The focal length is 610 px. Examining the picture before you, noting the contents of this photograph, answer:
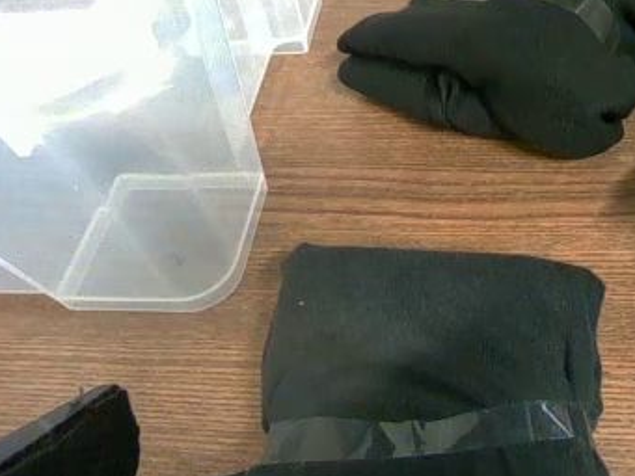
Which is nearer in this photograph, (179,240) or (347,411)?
(347,411)

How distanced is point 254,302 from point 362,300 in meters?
0.07

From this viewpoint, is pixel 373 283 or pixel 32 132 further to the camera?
pixel 373 283

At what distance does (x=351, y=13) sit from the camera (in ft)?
1.25

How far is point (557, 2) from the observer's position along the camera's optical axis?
9.53 inches

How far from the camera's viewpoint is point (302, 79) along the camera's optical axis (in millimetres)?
350

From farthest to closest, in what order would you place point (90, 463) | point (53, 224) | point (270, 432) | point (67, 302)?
point (67, 302)
point (53, 224)
point (270, 432)
point (90, 463)

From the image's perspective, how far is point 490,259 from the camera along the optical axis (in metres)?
0.22

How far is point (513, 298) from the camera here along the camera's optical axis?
0.21m

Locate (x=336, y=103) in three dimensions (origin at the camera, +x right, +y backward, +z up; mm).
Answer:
(11, -332, 74)

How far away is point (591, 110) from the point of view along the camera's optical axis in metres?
0.24

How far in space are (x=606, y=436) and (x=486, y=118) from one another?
150 millimetres

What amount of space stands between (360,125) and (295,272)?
0.12m

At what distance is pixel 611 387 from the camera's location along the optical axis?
0.21 m

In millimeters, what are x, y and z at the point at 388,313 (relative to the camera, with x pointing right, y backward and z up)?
(25, -212, -26)

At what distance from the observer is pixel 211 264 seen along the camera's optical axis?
26.3 centimetres

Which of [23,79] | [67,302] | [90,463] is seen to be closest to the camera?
[90,463]

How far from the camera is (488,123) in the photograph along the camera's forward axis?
281 mm

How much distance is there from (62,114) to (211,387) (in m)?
0.12

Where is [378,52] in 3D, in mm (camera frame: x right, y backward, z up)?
(31, -297, 93)

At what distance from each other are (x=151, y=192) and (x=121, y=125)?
0.105 feet

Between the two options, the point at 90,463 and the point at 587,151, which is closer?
the point at 90,463

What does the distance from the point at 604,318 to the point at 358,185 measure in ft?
0.42
